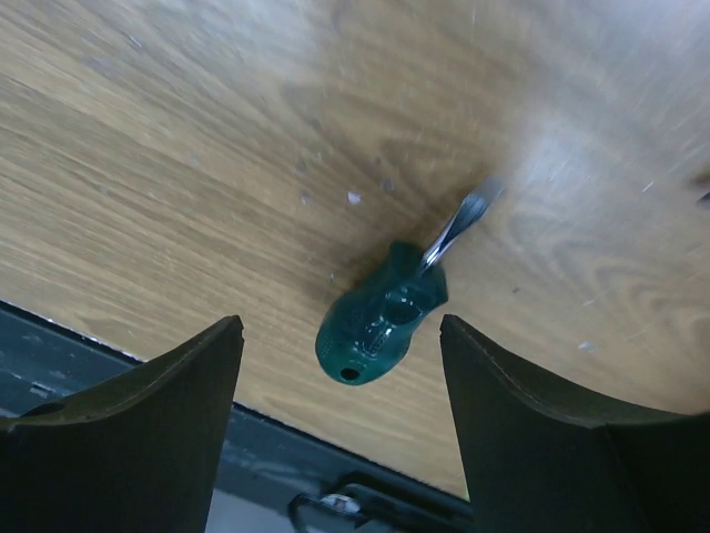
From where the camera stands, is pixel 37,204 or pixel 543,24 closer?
pixel 543,24

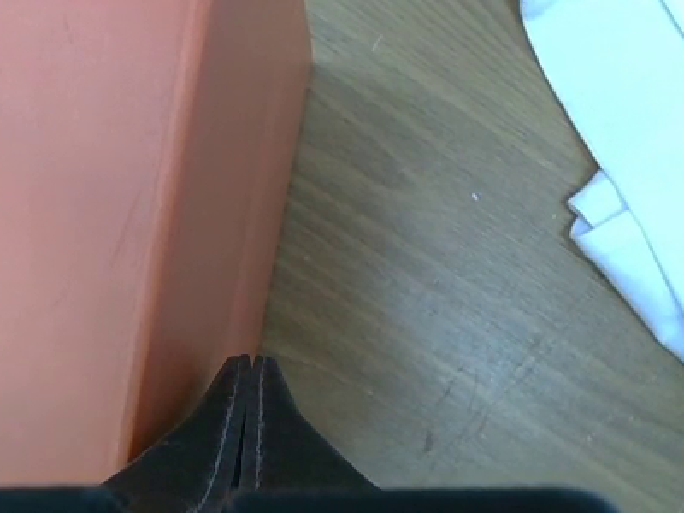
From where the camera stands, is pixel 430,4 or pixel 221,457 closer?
pixel 221,457

